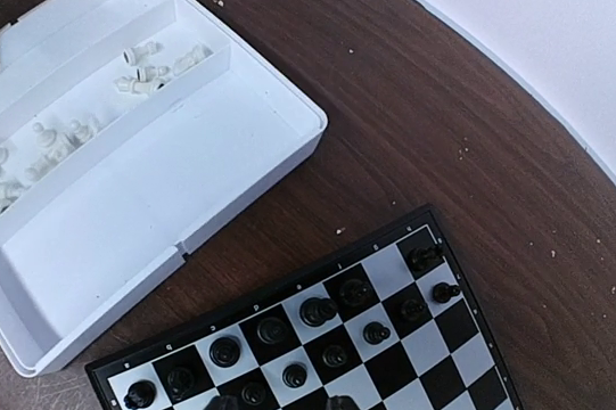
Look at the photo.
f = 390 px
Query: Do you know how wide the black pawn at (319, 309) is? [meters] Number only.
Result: 0.024
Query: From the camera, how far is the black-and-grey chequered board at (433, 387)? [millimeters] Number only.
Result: 243
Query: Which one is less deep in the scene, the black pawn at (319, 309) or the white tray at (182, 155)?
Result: black pawn
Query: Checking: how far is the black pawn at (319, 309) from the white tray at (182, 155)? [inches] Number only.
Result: 6.1
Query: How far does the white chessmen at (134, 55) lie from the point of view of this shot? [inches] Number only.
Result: 12.2
